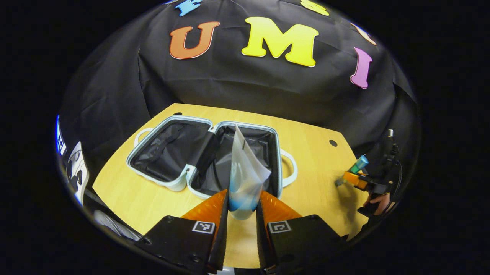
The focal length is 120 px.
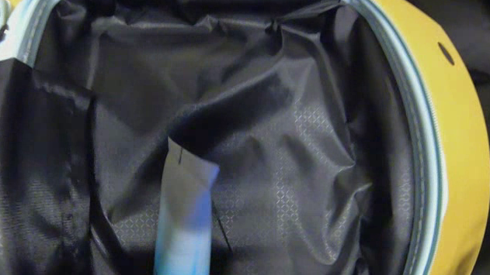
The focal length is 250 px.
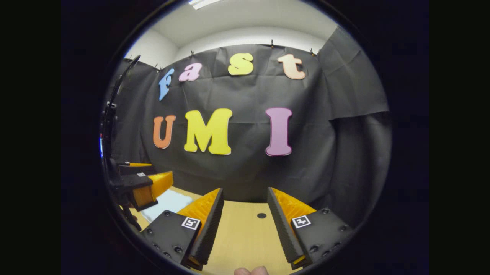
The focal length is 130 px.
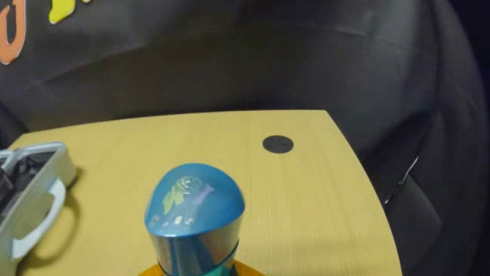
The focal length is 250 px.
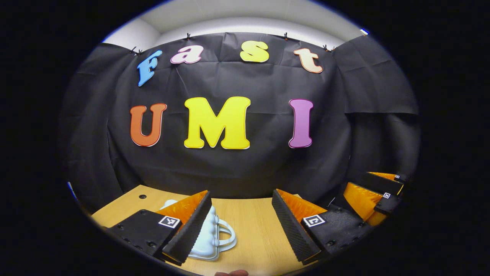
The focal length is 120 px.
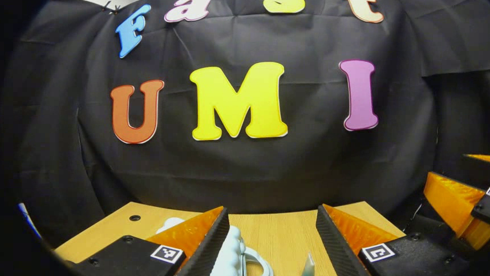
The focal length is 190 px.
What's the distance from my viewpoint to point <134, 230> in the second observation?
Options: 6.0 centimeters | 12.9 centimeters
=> 12.9 centimeters
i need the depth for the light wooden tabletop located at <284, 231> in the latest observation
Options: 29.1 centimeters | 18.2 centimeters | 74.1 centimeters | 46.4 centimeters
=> 46.4 centimeters
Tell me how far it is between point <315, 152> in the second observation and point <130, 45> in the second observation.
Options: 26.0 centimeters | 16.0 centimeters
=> 16.0 centimeters
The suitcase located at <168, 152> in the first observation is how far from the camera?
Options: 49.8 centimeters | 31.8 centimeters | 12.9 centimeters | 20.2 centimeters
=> 31.8 centimeters
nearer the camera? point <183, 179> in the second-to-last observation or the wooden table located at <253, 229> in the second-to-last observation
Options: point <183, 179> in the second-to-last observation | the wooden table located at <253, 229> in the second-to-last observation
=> the wooden table located at <253, 229> in the second-to-last observation
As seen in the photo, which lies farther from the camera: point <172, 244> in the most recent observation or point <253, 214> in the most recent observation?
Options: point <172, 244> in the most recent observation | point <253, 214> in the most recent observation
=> point <253, 214> in the most recent observation
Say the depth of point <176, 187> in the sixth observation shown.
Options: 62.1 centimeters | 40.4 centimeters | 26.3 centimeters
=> 62.1 centimeters
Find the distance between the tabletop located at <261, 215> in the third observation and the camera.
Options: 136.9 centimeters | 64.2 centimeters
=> 64.2 centimeters
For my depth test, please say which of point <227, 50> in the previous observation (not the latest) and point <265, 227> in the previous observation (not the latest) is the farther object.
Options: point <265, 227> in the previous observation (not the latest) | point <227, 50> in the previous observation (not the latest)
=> point <227, 50> in the previous observation (not the latest)
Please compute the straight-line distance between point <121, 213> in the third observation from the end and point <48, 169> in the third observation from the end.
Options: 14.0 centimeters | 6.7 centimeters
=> 14.0 centimeters
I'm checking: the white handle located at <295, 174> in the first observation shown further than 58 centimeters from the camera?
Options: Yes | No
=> No
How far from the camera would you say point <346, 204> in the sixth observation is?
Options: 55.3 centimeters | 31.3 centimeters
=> 55.3 centimeters
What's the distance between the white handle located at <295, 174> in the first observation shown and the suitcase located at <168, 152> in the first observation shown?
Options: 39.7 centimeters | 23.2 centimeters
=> 39.7 centimeters
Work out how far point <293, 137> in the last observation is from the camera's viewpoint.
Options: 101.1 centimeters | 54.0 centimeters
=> 54.0 centimeters
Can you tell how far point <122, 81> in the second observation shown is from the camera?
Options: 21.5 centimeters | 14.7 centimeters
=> 14.7 centimeters
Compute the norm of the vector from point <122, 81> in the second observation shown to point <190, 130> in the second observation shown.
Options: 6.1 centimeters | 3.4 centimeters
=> 6.1 centimeters
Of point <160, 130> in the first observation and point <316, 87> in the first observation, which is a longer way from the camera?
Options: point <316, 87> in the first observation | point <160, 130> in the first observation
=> point <316, 87> in the first observation
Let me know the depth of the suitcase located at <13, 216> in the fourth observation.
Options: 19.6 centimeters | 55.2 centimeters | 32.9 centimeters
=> 19.6 centimeters
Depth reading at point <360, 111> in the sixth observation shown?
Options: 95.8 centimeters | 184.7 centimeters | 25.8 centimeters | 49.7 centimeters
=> 49.7 centimeters
